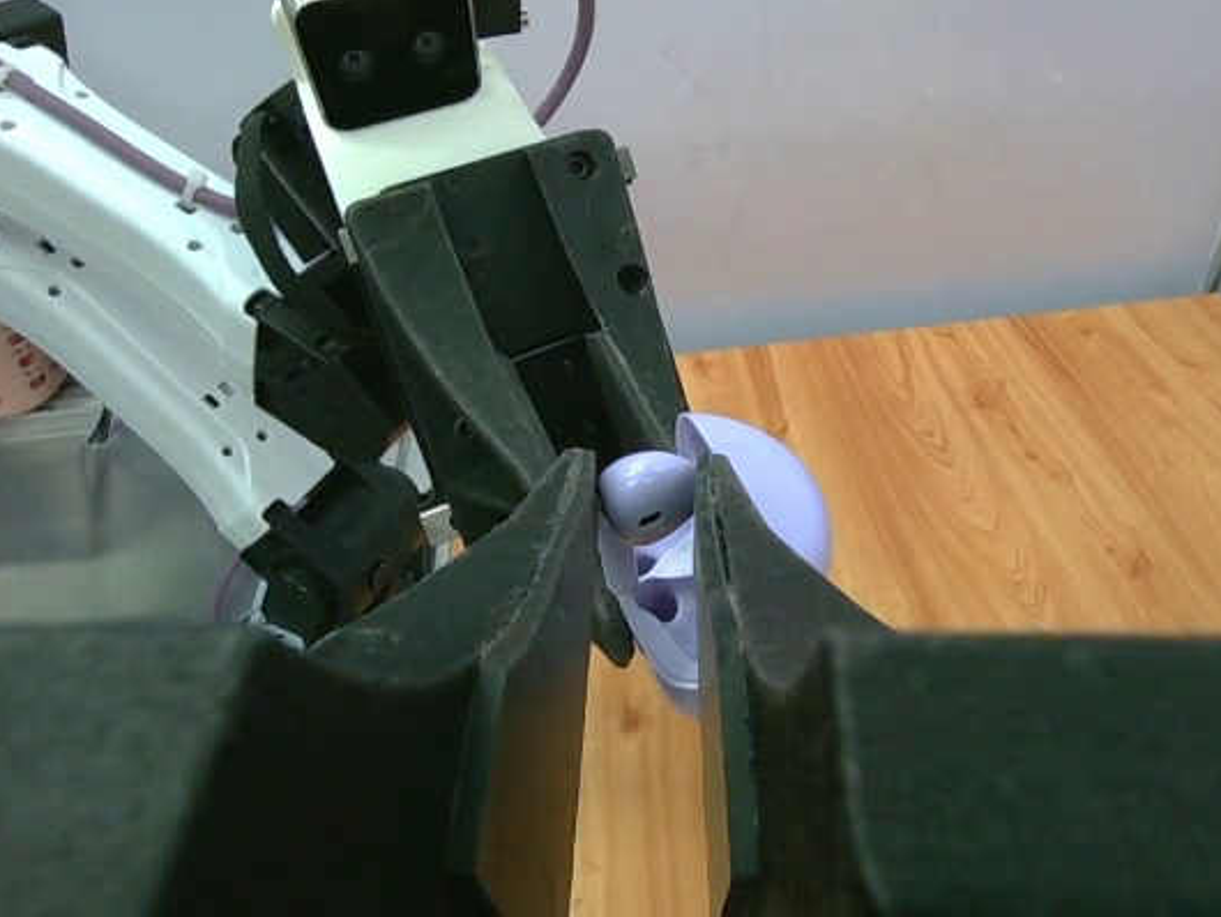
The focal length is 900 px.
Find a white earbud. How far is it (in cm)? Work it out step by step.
Position in the image: (643, 489)
Edges: (647, 452), (647, 542)
Span in pixels = 542 - 452 = 90 px
Physical span ≈ 1.6 cm
Distance from the camera = focal length × physical span / span in pixels = 900 × 1.6 / 90 = 16.0 cm
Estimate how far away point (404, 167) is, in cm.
23.1
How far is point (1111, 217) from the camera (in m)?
0.82
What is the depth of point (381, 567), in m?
0.47
